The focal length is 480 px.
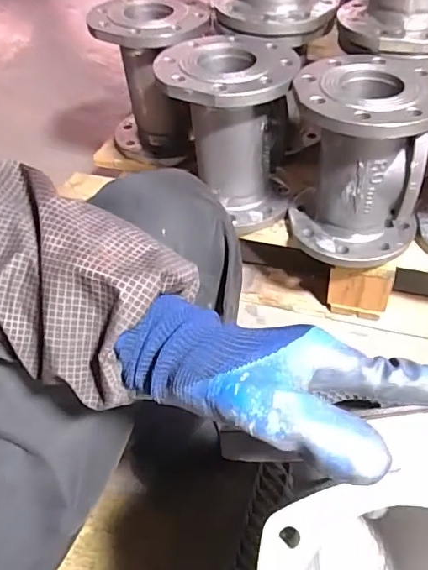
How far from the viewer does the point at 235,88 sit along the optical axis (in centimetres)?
62.3

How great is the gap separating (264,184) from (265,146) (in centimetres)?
6.4

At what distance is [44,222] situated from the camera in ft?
0.902

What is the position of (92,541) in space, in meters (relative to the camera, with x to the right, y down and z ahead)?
(-0.157, 0.339, 0.640)

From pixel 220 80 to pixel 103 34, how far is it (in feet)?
0.816

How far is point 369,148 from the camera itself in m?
0.608

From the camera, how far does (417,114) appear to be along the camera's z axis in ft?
1.780

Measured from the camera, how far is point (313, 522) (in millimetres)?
236

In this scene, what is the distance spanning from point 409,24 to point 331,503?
0.659 metres

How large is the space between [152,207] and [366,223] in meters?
0.427

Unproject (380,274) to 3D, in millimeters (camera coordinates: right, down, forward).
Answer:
(260, -14, 729)

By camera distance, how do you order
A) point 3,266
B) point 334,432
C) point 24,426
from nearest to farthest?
point 334,432 < point 3,266 < point 24,426

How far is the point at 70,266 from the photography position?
10.03 inches

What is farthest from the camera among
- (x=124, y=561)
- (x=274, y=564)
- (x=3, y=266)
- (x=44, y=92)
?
(x=44, y=92)

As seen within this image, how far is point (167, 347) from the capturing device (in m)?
0.250

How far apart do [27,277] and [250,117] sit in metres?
0.490

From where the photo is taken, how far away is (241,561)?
420mm

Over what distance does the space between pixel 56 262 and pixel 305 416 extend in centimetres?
14.7

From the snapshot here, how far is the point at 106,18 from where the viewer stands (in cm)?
80.6

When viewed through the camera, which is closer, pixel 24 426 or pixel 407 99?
pixel 24 426

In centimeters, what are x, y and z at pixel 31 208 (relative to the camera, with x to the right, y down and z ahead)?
(-10.8, -4.5, 30.7)

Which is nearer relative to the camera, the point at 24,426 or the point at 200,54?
the point at 24,426

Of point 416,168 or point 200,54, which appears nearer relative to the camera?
point 416,168
